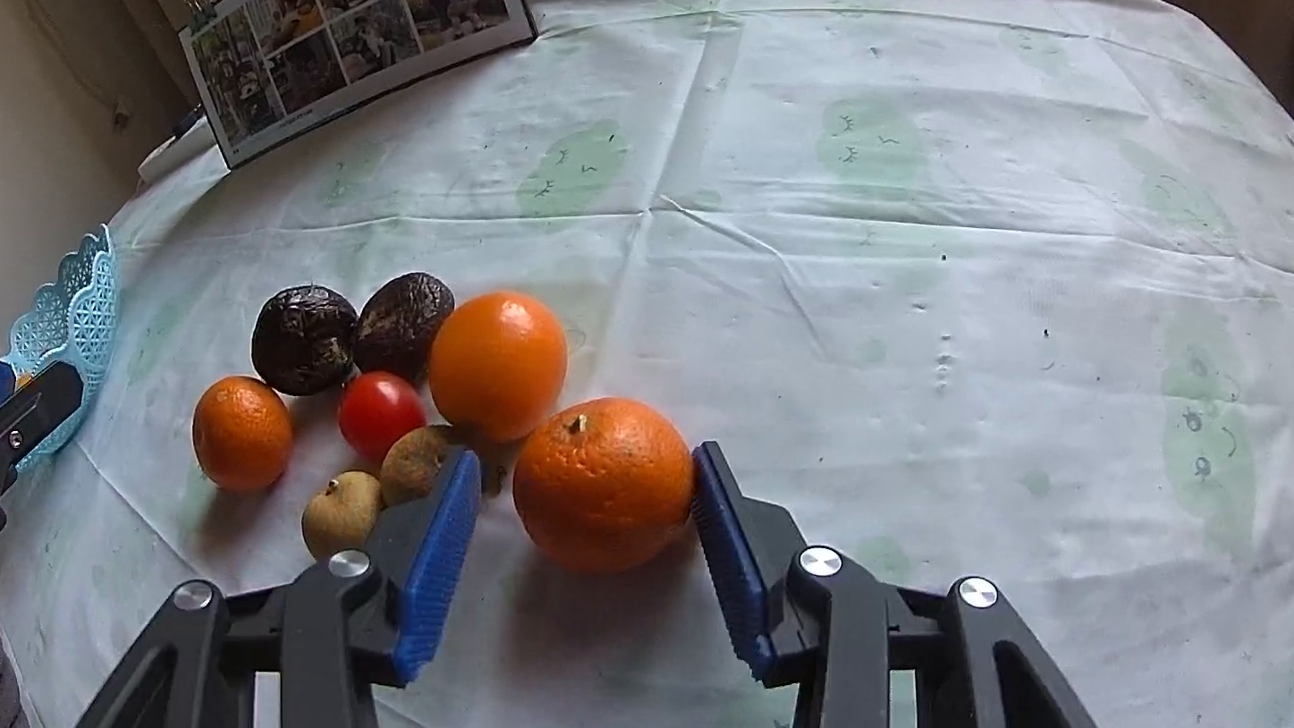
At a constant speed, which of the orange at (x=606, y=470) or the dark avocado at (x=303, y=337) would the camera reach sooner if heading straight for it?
The orange
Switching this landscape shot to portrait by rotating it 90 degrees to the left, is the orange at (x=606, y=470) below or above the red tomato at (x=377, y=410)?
Above
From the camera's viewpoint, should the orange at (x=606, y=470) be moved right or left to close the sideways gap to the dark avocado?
Left
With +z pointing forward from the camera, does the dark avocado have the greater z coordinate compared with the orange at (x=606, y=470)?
Yes
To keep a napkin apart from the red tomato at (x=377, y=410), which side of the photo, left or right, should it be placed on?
Right
